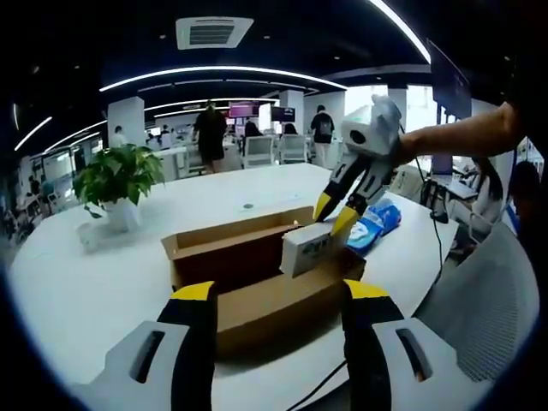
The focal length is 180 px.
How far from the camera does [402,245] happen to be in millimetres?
422

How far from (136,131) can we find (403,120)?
753.3 centimetres

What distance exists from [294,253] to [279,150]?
3.381 metres

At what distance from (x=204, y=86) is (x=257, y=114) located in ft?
9.980

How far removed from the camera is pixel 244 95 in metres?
5.883

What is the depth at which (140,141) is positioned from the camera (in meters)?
3.930

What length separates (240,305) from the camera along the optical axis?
0.913 ft

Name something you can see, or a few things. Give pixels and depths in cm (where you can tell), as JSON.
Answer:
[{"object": "potted plant", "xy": [120, 175]}, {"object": "pack", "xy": [307, 248], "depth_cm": 22.9}, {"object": "brown cardboard shoe box", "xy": [274, 310], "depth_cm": 18.4}, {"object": "blue packet", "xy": [377, 221], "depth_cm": 47.9}]

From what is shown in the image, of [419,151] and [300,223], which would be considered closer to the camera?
[419,151]

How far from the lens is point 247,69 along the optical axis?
11.796ft

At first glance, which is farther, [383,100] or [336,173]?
[336,173]

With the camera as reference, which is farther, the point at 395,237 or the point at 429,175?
the point at 429,175

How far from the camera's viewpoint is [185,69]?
281.9 cm

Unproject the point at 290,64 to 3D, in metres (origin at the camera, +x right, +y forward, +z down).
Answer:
(0.271, 3.808, -3.742)

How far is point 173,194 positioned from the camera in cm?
78.4

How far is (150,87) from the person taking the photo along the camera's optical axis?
3.297 metres

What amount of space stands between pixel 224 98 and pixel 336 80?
3.907 m

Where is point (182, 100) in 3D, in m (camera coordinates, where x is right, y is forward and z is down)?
(-3.401, 4.881, -3.601)
